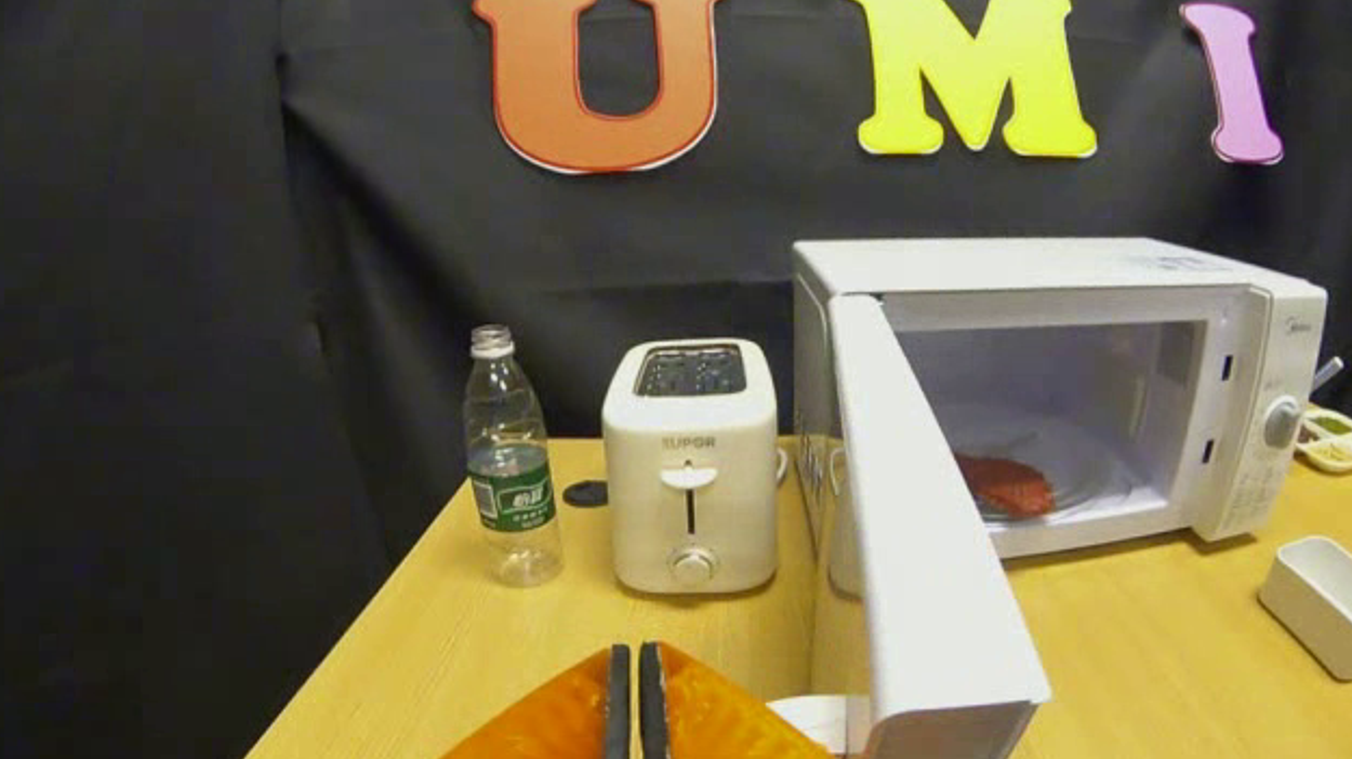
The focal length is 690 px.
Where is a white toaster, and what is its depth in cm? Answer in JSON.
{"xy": [695, 461], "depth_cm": 42.9}
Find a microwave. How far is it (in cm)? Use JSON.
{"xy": [1052, 379], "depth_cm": 57.6}
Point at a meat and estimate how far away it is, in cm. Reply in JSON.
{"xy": [1013, 487], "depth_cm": 45.6}
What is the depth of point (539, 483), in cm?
46.3
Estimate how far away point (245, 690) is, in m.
0.64
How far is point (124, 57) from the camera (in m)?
0.50
